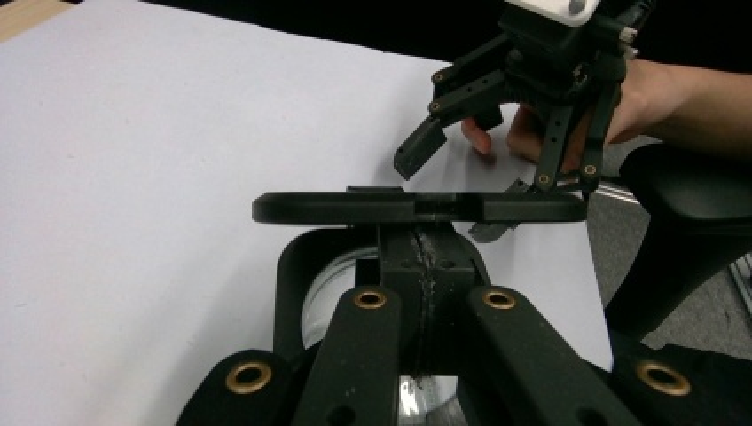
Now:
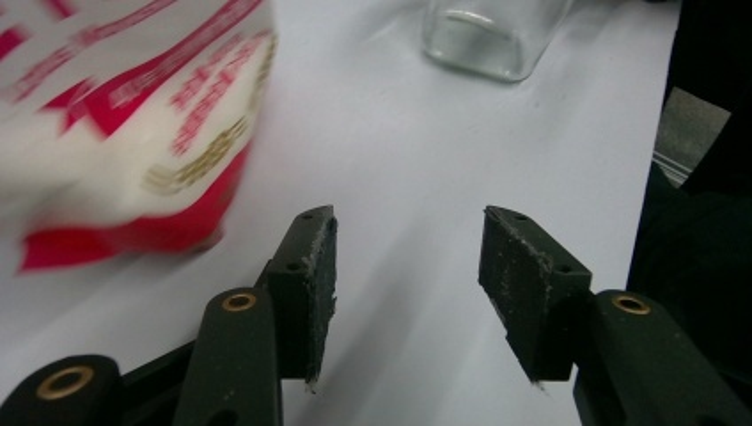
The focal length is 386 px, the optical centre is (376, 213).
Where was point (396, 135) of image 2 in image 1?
out of view
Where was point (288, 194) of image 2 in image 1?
out of view
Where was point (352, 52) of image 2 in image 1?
out of view
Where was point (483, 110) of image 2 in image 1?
out of view
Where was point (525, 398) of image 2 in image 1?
out of view
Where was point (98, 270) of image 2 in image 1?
out of view
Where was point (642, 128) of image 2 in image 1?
out of view
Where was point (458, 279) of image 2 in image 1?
out of view
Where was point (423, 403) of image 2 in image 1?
out of view
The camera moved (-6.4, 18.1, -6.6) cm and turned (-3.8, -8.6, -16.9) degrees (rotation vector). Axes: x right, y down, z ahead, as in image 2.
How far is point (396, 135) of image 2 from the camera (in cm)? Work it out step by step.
Match in image 1: out of view, so can't triangulate
Depth: about 20.0 cm
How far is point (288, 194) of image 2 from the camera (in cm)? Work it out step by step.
Match in image 1: out of view, so can't triangulate
Depth: about 17.0 cm
